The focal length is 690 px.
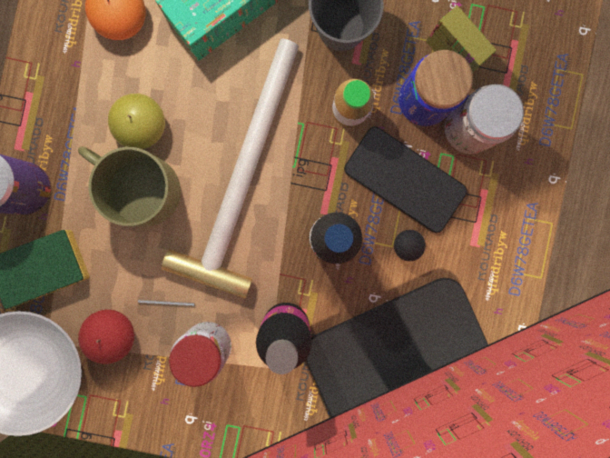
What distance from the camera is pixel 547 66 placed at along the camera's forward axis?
34.89 inches

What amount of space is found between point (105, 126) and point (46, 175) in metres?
0.095

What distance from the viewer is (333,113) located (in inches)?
34.16

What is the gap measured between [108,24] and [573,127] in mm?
593

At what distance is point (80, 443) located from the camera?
1234mm

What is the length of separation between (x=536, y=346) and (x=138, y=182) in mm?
512

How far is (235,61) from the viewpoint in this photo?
2.893 feet

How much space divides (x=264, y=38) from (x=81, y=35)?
23.1 centimetres

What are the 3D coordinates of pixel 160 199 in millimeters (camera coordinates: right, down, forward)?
(-182, -37, 875)

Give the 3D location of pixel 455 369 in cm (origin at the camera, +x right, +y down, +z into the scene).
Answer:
(16.5, 15.4, 75.3)

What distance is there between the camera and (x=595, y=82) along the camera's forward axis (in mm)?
1703

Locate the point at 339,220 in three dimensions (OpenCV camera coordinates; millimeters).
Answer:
(39, -9, 760)

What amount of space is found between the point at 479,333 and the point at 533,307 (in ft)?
0.260

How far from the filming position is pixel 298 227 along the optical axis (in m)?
0.881

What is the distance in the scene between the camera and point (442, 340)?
87.1 centimetres

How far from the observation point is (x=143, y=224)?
31.79 inches

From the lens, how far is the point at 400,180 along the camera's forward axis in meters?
0.875
